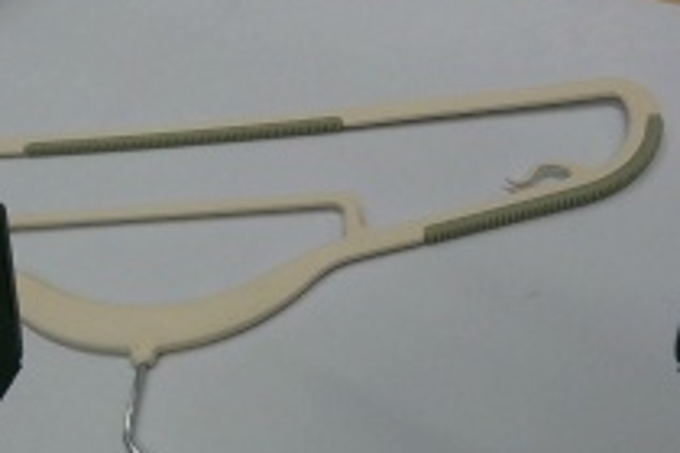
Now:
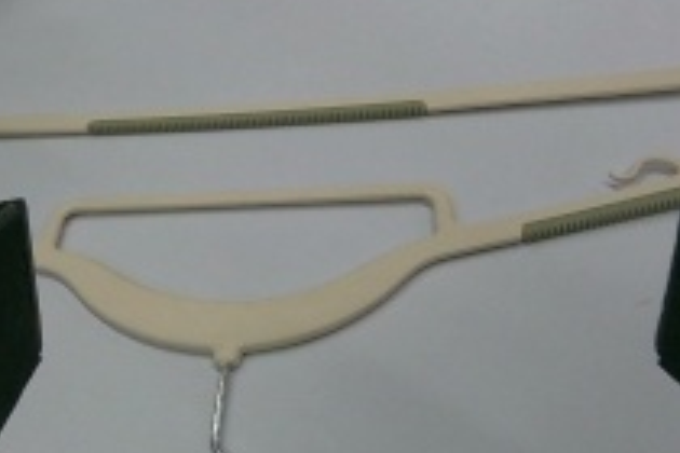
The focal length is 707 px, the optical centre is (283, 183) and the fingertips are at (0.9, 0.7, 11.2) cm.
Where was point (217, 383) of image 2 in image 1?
[133, 381]
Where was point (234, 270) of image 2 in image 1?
[155, 276]
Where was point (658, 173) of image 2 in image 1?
[551, 177]
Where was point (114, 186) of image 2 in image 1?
[48, 202]
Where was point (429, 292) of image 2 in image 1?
[338, 291]
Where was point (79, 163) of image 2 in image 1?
[15, 182]
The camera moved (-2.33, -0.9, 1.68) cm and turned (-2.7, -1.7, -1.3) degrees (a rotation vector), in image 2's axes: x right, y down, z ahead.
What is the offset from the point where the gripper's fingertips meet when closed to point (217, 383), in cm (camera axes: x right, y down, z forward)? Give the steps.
Same point in image 1: (133, 381)
Lens distortion: small
Corrected for the turn = (133, 381) rotated by (2.7, 1.7, 1.3) degrees = (152, 341)
Disparity in x = 152 - 217 = -65 px
Pixels from centre = 152 - 283 = -131 px
Depth = (focal length * move right - pixels from centre * move ahead) / disparity = (707 * (-2.33) - (-131) * 1.68) / (-65) = (-1647.31 - (-220.08)) / (-65) = -1427.23 / (-65) = 22.0 cm
Right of the camera = (x - centre x) * depth / focal length = (217 - 283) * 22.0 / 707 = -2.1 cm
Down from the camera = (y - centre y) * depth / focal length = (383 - 183) * 22.0 / 707 = 6.2 cm
Offset = (right, down, depth) - fingertips = (-2.1, 6.2, 22.0) - (0.9, 0.7, 11.2) = (-3.0, 5.5, 10.8) cm
Would closing now pinch that exact spot? no
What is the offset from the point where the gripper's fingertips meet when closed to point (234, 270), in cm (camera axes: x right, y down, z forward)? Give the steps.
Same point in image 1: (155, 276)
Lens distortion: small
Corrected for the turn = (155, 276) rotated by (2.7, 1.7, 1.3) degrees = (175, 239)
Disparity in x = 175 - 234 = -59 px
Pixels from centre = 175 - 283 = -108 px
Depth = (focal length * move right - pixels from centre * move ahead) / disparity = (707 * (-2.33) - (-108) * 1.68) / (-59) = (-1647.31 - (-181.44)) / (-59) = -1465.87 / (-59) = 24.8 cm
Right of the camera = (x - centre x) * depth / focal length = (234 - 283) * 24.8 / 707 = -1.7 cm
Down from the camera = (y - centre y) * depth / focal length = (270 - 183) * 24.8 / 707 = 3.1 cm
Offset = (right, down, depth) - fingertips = (-1.7, 3.1, 24.8) - (0.9, 0.7, 11.2) = (-2.6, 2.4, 13.6) cm
Would closing now pinch that exact spot? no
